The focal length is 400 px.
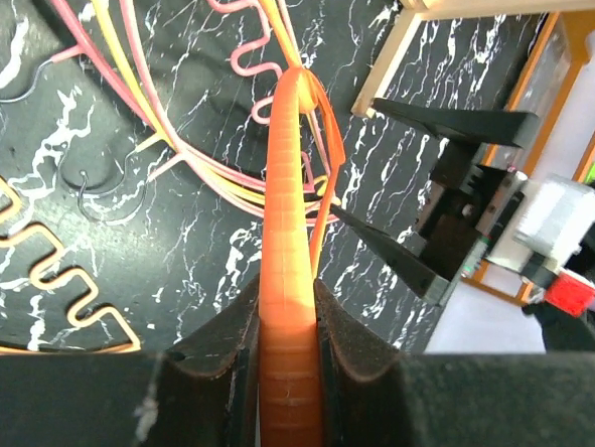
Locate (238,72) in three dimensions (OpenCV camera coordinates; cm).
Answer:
(-5.3, -13.5, 35.7)

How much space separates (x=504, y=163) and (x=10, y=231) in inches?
29.02

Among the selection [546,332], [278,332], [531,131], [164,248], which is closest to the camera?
[278,332]

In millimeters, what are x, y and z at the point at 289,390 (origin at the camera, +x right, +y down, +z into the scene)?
(-2, 40, 94)

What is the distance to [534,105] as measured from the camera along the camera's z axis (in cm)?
72.1

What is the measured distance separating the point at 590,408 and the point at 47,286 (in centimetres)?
36.2

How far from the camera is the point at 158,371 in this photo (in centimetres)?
4.0

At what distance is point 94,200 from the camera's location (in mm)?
316

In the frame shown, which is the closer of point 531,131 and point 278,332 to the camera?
point 278,332

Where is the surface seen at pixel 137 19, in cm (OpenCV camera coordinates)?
(-11.9, -15.2, 29.4)

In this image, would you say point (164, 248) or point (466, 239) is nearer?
point (466, 239)

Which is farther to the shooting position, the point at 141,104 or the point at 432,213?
the point at 432,213

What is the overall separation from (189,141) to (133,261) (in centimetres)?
11.9

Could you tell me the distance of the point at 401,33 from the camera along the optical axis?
1.453 feet

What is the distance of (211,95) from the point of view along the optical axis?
0.349 m

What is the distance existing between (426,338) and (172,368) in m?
0.806

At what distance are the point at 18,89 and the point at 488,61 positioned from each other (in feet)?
1.967

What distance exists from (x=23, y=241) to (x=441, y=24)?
517mm

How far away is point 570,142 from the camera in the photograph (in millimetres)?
739

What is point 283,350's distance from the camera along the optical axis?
0.099 meters

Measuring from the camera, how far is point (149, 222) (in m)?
0.350

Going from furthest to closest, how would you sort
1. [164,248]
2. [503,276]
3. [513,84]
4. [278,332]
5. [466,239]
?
[503,276]
[513,84]
[164,248]
[466,239]
[278,332]

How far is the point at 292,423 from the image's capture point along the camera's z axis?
3.55 inches
